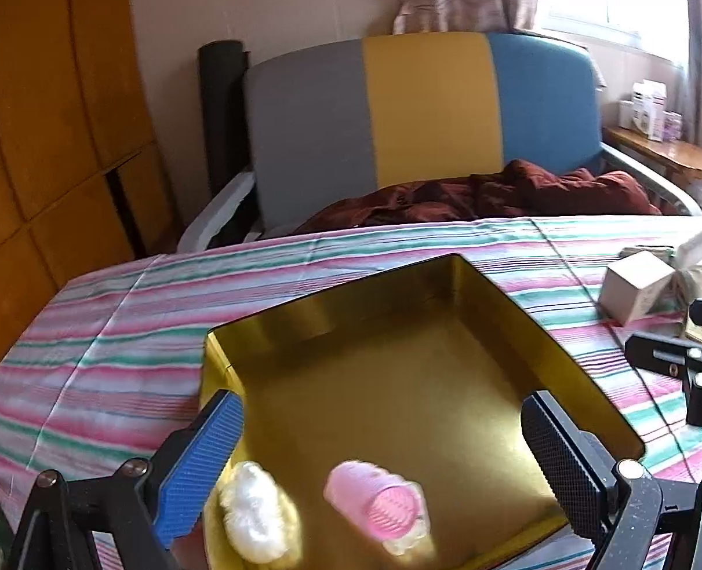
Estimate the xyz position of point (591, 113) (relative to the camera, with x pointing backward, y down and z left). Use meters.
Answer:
(-0.849, -0.559, -0.755)

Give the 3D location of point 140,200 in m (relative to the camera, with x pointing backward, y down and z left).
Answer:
(-1.106, -0.307, 0.770)

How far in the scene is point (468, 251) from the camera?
463 mm

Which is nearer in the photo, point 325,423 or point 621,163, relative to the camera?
point 325,423

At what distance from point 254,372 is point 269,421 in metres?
0.066

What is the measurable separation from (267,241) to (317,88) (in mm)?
608

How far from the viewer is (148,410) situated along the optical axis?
0.320m

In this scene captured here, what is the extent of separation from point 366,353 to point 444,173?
30.96 inches

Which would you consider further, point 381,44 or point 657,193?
point 381,44

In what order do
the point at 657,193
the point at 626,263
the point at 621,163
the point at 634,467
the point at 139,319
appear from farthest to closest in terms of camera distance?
the point at 621,163
the point at 657,193
the point at 139,319
the point at 626,263
the point at 634,467

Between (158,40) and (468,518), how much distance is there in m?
1.612

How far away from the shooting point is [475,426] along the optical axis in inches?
10.05

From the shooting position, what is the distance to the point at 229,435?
0.339 ft

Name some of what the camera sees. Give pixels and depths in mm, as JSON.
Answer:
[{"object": "white fluffy wad", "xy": [259, 514], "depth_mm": 190}, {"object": "pink hair roller", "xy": [378, 505], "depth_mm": 154}, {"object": "gold metal tray", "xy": [499, 302], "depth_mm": 308}, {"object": "small white box", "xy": [636, 285], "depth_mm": 279}]

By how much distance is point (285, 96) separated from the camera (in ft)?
3.100

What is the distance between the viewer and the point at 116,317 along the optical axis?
0.482 meters

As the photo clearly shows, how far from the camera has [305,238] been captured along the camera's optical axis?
57.0 cm

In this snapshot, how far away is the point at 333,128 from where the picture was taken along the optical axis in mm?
964
